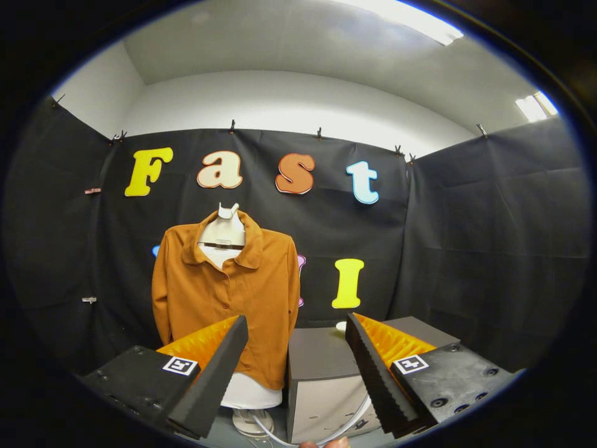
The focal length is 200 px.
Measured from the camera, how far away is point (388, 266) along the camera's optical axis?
1.059 m

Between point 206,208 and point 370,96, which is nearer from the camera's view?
point 206,208

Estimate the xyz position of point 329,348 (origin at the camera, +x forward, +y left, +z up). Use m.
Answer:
(0.493, -0.092, -0.420)

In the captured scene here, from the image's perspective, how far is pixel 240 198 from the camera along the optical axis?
0.949 m

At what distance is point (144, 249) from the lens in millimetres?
796

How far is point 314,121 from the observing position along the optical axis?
1150 millimetres

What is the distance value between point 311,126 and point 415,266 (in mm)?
1143

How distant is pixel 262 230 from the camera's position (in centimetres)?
57.7

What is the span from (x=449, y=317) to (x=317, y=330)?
73.5cm

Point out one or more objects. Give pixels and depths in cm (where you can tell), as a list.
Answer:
- orange shirt [229,292]: 50.2 cm
- ceiling [294,50]
- grey cabinet [318,373]: 35.7 cm

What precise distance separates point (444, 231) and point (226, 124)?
143.8 centimetres

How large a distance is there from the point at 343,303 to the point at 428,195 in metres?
0.868

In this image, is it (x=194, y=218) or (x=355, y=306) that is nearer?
(x=194, y=218)

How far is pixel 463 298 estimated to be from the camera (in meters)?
0.686

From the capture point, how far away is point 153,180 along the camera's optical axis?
868mm

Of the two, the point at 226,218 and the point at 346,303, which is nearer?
the point at 226,218

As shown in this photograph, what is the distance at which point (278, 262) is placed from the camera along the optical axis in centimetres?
55.0

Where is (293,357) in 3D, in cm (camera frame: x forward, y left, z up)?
(43.8, 1.3, -41.2)
